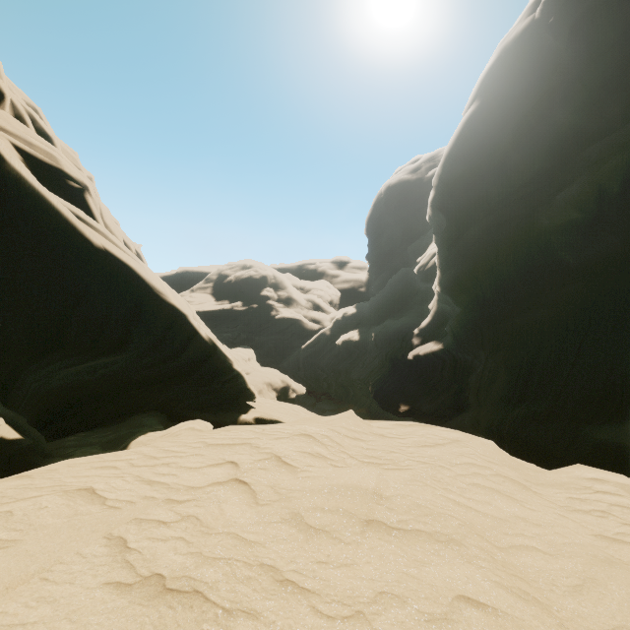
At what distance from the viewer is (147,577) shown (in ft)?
5.87

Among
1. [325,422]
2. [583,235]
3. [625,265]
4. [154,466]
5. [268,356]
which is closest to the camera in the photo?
[154,466]

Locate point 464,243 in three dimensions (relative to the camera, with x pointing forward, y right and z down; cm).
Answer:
(2662, 1261, -603)

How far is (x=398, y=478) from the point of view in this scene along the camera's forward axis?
335 centimetres

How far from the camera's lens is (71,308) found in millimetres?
8773

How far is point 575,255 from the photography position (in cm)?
1850

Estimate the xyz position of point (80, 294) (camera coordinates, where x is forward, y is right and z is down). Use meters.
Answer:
(8.78, -6.54, -0.56)

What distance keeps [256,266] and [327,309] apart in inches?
862

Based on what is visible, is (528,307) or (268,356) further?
(268,356)

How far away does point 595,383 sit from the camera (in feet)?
49.7

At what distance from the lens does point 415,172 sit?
244 feet

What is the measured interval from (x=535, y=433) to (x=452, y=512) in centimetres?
1754

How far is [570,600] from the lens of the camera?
2301 mm

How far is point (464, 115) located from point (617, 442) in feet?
82.5

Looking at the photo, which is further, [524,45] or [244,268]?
[244,268]

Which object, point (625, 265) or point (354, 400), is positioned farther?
point (354, 400)

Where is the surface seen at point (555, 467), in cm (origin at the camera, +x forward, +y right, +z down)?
(1448, 1106, 699)

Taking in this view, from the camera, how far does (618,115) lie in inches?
663

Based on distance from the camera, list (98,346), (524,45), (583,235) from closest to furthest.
(98,346), (583,235), (524,45)

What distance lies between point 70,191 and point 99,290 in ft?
16.2

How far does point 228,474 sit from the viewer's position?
305 cm

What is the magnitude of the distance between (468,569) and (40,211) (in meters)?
10.6

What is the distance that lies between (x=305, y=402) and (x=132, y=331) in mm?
51038
